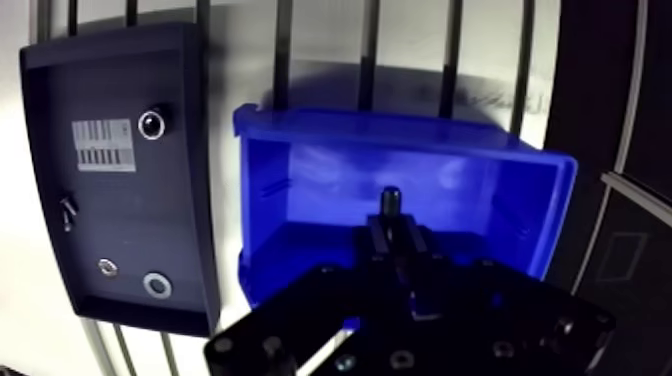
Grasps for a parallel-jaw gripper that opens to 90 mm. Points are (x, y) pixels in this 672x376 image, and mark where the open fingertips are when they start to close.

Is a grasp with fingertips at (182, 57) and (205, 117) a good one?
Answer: No

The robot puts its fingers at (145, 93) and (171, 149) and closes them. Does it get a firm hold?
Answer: Yes

